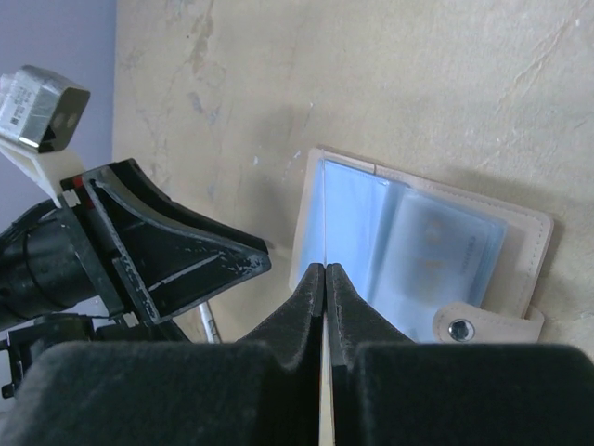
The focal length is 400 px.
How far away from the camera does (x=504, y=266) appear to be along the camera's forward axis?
6.95 inches

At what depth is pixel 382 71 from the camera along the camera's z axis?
8.92 inches

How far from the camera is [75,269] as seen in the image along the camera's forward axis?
0.255m

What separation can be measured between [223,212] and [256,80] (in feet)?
0.404

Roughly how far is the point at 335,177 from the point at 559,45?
5.39 inches

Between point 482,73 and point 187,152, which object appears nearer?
point 482,73

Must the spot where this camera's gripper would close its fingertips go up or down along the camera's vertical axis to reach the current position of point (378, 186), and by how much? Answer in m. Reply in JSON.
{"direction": "up", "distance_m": 0.038}

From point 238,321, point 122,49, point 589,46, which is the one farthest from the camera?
point 122,49

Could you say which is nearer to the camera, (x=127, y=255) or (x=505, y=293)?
(x=505, y=293)

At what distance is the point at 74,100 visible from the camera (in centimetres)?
24.7

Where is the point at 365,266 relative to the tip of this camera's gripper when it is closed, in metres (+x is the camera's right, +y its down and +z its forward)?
(0.030, 0.008, 0.087)

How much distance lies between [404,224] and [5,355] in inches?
16.38

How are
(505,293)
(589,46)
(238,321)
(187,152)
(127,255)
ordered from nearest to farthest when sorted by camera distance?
1. (589,46)
2. (505,293)
3. (127,255)
4. (238,321)
5. (187,152)

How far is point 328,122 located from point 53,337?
0.374 meters

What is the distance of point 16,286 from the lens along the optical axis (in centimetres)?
25.3

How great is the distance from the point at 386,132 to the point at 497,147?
0.218 ft

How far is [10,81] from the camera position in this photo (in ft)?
0.740

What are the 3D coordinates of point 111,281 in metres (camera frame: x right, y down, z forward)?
(-0.110, 0.035, 0.250)

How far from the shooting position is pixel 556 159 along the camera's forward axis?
0.157m

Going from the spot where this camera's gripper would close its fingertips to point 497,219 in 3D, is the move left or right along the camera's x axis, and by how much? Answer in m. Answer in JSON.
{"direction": "right", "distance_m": 0.081}

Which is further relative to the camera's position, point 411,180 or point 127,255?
point 127,255

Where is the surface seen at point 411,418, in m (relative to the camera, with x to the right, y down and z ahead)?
(0.009, 0.015, 0.030)

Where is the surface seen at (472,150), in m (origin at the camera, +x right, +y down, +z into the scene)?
(0.084, -0.035, 0.186)

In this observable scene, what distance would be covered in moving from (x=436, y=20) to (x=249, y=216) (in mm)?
209

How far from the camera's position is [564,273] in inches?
6.17

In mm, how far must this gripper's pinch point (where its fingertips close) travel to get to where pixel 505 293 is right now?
91

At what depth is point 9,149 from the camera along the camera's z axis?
229mm
